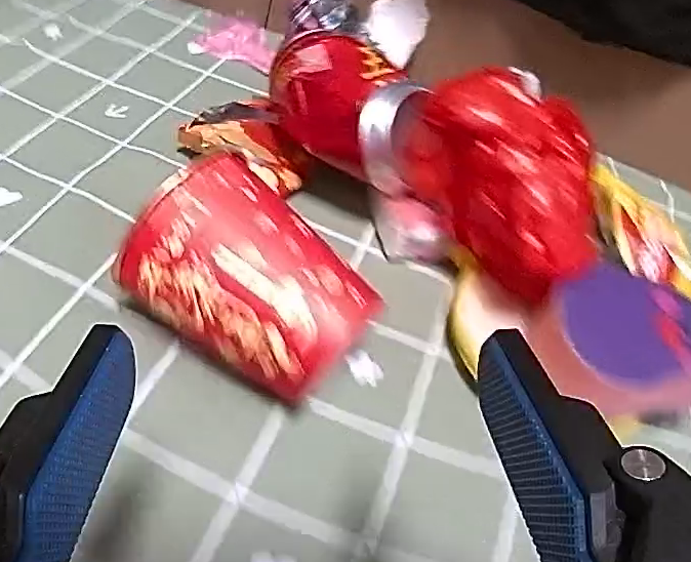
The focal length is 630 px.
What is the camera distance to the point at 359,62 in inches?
12.43

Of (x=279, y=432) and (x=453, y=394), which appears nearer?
(x=279, y=432)

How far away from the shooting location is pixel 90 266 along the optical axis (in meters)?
0.256

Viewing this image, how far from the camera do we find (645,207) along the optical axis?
35.4cm

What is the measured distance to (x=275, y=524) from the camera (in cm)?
20.2

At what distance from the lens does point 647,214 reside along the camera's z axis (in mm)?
348

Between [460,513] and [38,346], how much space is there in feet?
0.557

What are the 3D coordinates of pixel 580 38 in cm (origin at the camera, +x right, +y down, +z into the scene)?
(16.9, -16.4, 39.9)

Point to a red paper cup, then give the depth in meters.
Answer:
(246, 282), 0.210 meters

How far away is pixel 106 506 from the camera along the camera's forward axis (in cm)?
18.9

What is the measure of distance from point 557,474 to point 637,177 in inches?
16.09

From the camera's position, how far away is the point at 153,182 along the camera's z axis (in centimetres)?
30.3

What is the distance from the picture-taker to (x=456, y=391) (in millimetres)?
262

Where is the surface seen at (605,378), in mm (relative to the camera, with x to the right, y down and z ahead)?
(97, 40, 222)

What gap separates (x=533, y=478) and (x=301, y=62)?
0.901ft

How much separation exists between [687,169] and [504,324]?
0.899ft

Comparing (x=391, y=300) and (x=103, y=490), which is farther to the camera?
(x=391, y=300)

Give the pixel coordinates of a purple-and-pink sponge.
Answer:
(641, 349)

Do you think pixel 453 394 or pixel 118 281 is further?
pixel 453 394
